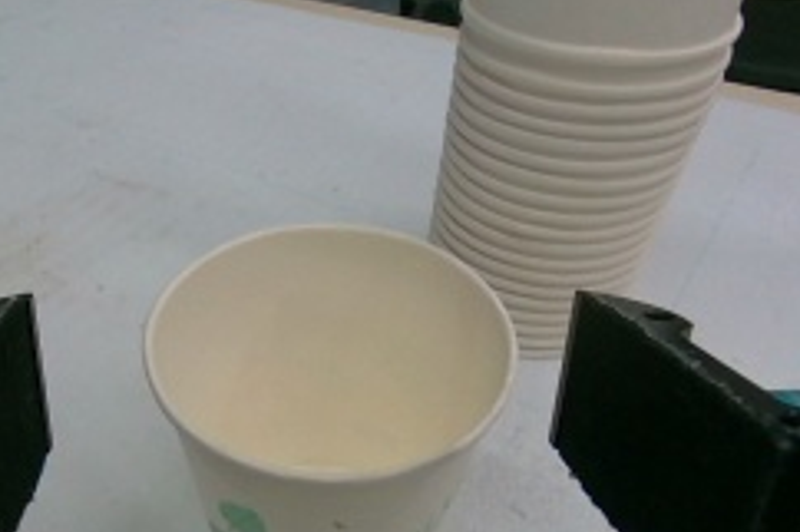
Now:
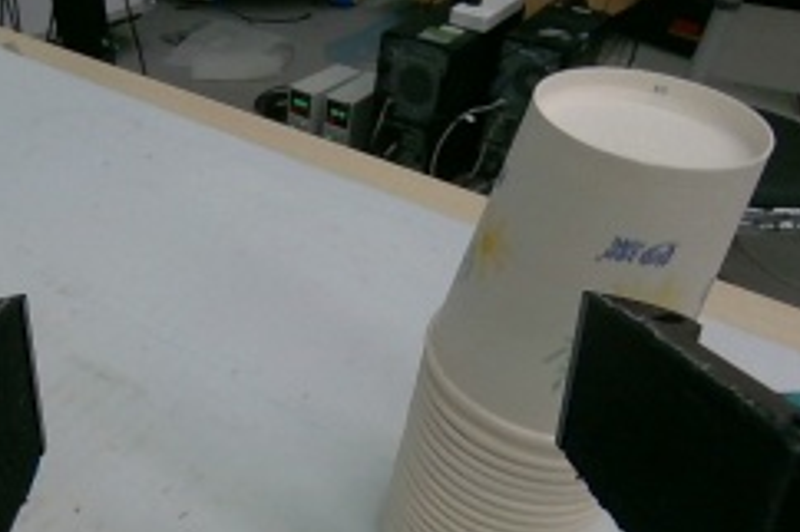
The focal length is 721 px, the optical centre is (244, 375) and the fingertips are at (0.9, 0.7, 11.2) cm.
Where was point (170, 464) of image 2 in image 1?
[196, 247]
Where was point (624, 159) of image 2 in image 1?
out of view
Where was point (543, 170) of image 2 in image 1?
out of view
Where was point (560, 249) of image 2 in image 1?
out of view
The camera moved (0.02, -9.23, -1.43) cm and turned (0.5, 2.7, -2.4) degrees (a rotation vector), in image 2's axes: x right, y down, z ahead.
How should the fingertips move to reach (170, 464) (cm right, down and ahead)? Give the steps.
Same point in image 1: (196, 247)
Lens distortion: small
Without the rotation = (196, 247) rotated by (-0.5, -2.7, 2.4) degrees = (167, 250)
Parallax in y = 250 − 464 = -214 px
Pixels from centre = 250 − 375 = -125 px
Depth = (focal length × move down − pixels from centre × move ahead) / parallax = (721 × (-9.23) − (-125) × (-1.43)) / (-214) = (-6654.83 − 178.75) / (-214) = -6833.58 / (-214) = 31.9 cm
Right of the camera = (x − centre x) × depth / focal length = (170 − 244) × 31.9 / 721 = -3.3 cm
Down from the camera = (y − centre y) × depth / focal length = (464 − 375) × 31.9 / 721 = 3.9 cm
Offset = (right, down, depth) − fingertips = (-3.3, 3.9, 31.9) − (0.9, 0.7, 11.2) = (-4.2, 3.2, 20.7) cm
Would the fingertips close on that exact spot? no
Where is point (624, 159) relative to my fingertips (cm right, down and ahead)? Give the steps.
Same point in image 1: out of view, so can't triangulate
Depth by eye ≈ 15.3 cm
Right of the camera = (x − centre x) × depth / focal length = (624 − 244) × 15.3 / 721 = 8.1 cm
Down from the camera = (y − centre y) × depth / focal length = (159 − 375) × 15.3 / 721 = -4.6 cm
Offset = (right, down, depth) − fingertips = (8.1, -4.6, 15.3) − (0.9, 0.7, 11.2) = (7.2, -5.3, 4.1) cm
Would the fingertips close on that exact spot? no
